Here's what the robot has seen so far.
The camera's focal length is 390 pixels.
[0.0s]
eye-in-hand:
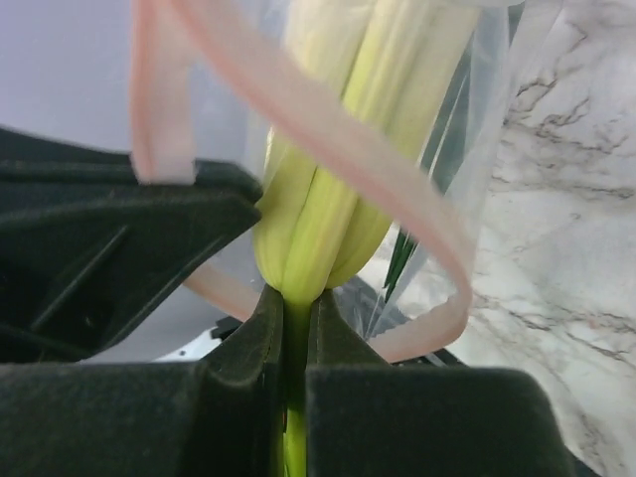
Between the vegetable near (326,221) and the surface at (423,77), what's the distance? 0.055 meters.
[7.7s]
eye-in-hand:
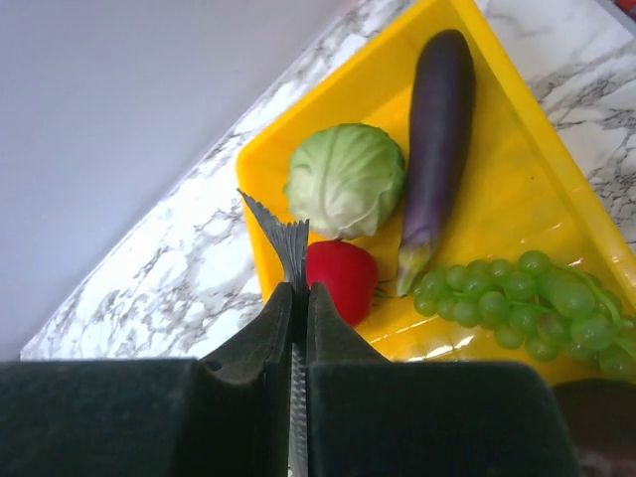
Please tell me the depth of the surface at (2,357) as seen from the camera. 0.870 meters.
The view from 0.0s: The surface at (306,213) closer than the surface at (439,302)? Yes.
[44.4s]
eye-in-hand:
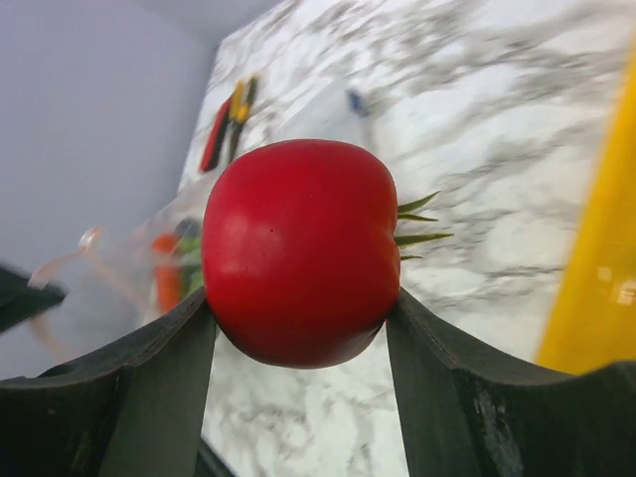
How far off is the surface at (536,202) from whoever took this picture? 0.293 meters.
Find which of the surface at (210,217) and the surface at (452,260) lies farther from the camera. The surface at (452,260).
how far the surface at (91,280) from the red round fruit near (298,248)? 0.833 meters.
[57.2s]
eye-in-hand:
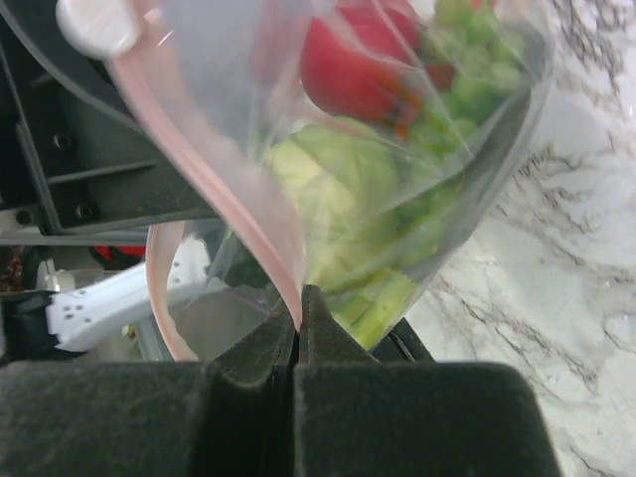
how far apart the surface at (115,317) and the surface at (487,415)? 0.477 meters.
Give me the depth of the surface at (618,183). 0.311 meters.
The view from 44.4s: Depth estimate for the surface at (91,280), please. 0.795 meters.
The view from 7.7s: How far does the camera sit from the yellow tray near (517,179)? 0.281 meters.
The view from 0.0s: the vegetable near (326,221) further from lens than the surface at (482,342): No.
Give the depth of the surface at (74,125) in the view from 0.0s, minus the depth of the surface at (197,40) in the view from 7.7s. 0.094 meters.
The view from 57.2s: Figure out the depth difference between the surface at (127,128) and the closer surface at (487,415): 0.123 meters.
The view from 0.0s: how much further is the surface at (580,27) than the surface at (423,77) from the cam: 0.104 meters.
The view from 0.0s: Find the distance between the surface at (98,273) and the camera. 0.117 meters.
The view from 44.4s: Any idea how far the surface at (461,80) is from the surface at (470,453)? 0.372 meters.
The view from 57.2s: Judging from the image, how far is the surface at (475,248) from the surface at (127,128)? 0.333 meters.
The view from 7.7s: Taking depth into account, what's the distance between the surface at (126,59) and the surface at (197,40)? 0.074 meters.
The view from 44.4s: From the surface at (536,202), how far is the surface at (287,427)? 0.340 meters.
